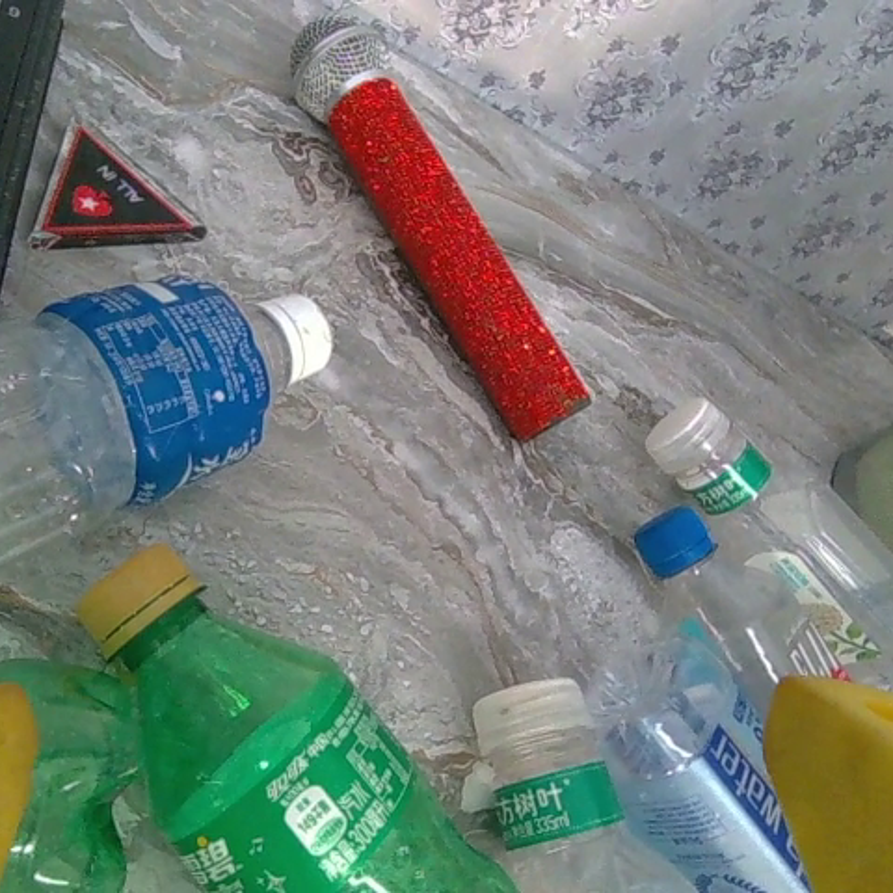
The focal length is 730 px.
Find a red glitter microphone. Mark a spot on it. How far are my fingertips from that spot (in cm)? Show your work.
Where the fingertips would meet: pixel (395, 722), depth: about 9.3 cm
Red glitter microphone: pixel (441, 224), depth: about 33.8 cm
Ahead = object depth - fingertip depth = 33.8 - 9.3 = 24.5 cm
Right of the fingertips: about 2.5 cm
Down from the fingertips: about -13.9 cm
Straight-line distance = sqrt(ahead^2 + right^2 + down^2) = sqrt(24.5^2 + 2.5^2 + (-13.9)^2) = 28.3 cm
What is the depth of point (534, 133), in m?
0.502
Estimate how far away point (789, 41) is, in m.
0.469
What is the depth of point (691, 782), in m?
0.244
